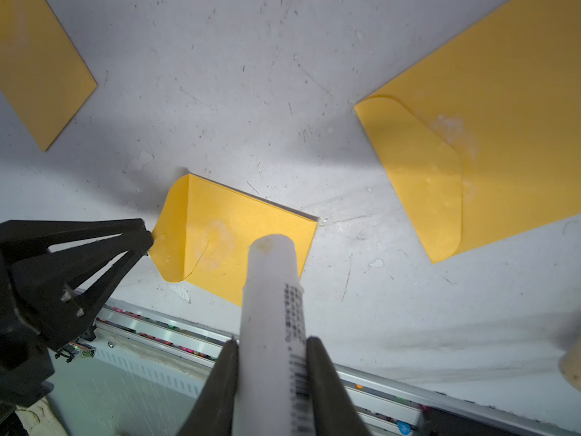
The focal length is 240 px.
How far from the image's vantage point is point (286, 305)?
8.7 cm

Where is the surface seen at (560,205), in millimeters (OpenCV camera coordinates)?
(146, -7, 147)

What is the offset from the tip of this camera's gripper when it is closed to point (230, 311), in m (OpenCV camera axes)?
(-0.054, 0.039, 0.150)

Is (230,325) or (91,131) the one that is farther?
(230,325)

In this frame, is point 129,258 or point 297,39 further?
point 129,258

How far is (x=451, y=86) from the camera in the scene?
0.136m

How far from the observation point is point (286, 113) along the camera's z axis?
160 mm

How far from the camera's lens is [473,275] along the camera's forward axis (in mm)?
174

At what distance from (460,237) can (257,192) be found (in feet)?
0.452

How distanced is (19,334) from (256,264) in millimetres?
127

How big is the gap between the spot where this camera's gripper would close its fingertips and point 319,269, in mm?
110

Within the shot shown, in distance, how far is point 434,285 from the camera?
0.183 metres

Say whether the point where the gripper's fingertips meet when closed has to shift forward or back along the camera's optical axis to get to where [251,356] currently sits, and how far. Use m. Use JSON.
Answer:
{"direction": "back", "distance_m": 0.021}

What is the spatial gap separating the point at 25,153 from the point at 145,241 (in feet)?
0.636

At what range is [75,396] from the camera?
0.454 meters

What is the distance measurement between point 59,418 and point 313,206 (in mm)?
793

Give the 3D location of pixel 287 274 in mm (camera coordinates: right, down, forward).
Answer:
(-2, 20, 96)

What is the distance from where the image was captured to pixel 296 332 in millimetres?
82

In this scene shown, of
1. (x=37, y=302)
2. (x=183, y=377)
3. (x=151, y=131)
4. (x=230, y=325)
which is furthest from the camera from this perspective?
(x=183, y=377)

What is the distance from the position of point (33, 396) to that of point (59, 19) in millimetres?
244

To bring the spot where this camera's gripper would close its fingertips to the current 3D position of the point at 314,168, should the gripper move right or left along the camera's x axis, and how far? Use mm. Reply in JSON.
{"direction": "right", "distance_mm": 23}

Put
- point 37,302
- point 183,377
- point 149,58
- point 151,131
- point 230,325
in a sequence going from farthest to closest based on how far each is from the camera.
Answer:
point 183,377
point 230,325
point 151,131
point 149,58
point 37,302

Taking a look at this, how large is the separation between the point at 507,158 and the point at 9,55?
38.5 centimetres

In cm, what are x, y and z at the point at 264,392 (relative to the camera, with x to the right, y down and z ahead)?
(-0.7, 4.4, 6.7)

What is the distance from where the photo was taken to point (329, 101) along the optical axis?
0.499 ft

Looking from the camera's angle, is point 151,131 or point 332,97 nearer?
point 332,97

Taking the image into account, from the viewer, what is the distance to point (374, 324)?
209mm
